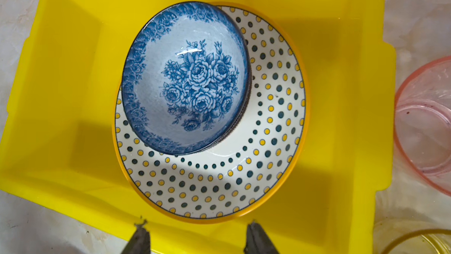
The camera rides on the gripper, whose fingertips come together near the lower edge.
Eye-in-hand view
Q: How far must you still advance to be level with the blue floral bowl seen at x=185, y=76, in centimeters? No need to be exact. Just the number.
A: 18
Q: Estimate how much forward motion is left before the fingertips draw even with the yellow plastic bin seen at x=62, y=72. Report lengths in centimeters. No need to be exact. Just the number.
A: 26
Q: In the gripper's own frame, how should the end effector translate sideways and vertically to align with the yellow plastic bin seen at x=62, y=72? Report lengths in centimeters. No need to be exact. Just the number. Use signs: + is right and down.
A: -18, 5
